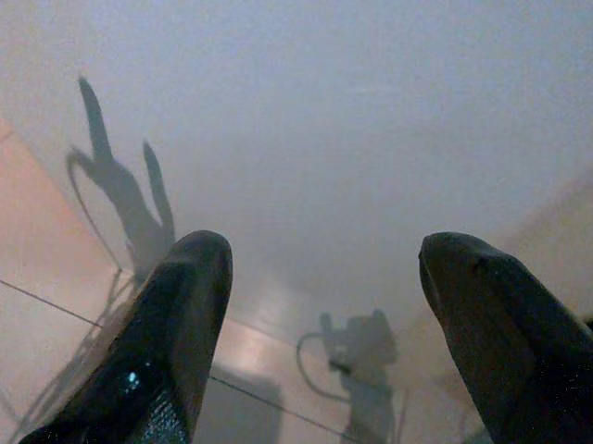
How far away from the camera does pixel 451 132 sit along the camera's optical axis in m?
0.223

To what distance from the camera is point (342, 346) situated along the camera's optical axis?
612 mm

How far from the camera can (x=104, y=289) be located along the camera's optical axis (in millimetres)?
761

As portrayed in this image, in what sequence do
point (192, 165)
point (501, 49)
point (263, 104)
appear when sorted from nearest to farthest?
point (501, 49)
point (263, 104)
point (192, 165)

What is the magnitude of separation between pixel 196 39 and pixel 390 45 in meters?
0.129

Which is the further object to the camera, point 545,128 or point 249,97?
point 249,97

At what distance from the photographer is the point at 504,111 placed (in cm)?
20.1

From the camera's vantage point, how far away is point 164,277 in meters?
0.074

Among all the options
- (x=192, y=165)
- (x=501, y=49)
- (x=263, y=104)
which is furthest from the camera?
(x=192, y=165)

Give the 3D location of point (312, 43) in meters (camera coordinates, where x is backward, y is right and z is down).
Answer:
(-0.215, 0.011, -0.101)

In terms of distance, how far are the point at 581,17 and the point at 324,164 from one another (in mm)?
167

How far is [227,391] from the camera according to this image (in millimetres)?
683

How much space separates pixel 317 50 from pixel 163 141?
20.1cm

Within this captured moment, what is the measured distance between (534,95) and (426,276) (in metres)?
0.147

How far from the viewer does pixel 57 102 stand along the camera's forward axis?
389 mm

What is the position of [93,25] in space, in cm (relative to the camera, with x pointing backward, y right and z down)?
(-28.1, -14.9, -14.4)

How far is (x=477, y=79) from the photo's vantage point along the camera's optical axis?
194mm

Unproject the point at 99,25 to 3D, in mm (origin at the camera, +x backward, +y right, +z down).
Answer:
(-278, -143, -143)

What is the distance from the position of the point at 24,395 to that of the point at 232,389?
0.354 meters

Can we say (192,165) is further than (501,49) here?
Yes

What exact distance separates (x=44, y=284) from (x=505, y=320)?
34.71 inches

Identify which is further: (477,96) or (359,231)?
(359,231)

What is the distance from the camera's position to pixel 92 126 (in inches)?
15.63
